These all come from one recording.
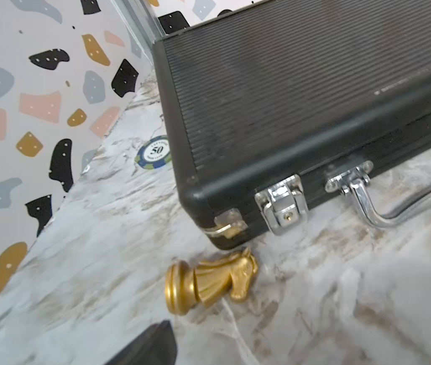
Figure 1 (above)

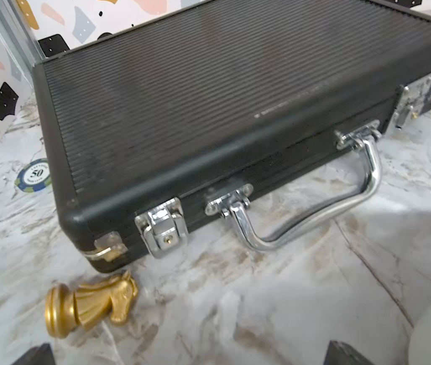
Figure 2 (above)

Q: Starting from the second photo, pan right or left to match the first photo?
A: left
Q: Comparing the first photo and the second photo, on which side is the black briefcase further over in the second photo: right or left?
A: left
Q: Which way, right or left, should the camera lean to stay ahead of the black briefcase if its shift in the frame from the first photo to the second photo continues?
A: left
